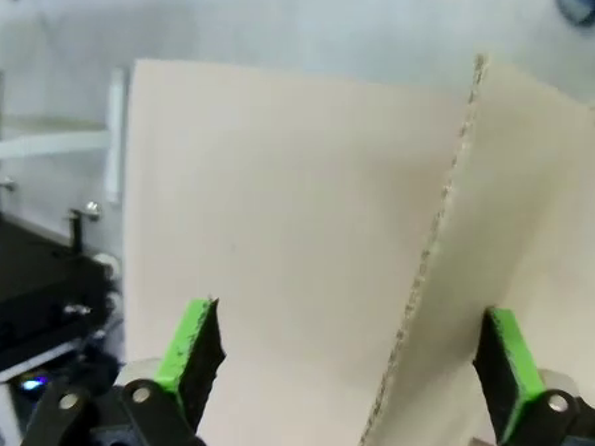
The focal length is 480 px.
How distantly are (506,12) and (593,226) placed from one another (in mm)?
931

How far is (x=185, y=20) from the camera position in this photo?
1385mm

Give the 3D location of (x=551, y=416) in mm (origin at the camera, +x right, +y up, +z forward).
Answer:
(56, -44, 92)

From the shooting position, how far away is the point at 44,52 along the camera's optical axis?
5.580ft

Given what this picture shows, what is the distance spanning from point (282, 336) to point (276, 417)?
8.5cm

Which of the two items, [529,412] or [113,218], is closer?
[529,412]

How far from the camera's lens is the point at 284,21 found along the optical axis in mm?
1246

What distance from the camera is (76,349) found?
1600 millimetres

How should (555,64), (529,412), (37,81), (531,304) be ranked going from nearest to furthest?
(529,412)
(531,304)
(555,64)
(37,81)

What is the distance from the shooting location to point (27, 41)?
1748mm

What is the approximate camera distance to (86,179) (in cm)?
165.2

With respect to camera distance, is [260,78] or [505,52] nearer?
[260,78]

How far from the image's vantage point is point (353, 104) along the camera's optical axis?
0.319 m

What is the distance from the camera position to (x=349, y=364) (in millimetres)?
362

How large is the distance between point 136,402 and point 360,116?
0.260 m

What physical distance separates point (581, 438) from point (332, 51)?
1219 millimetres

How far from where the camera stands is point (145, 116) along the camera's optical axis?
16.08 inches

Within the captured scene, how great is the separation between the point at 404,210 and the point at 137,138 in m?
0.248

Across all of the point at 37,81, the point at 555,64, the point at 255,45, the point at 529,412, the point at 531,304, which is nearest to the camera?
the point at 529,412

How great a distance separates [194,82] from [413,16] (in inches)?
35.12

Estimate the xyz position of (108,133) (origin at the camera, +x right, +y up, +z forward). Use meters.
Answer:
(-0.648, 0.298, 1.539)

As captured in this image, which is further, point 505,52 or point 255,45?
point 255,45

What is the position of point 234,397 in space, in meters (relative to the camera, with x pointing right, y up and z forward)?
(-0.060, -0.162, 0.427)
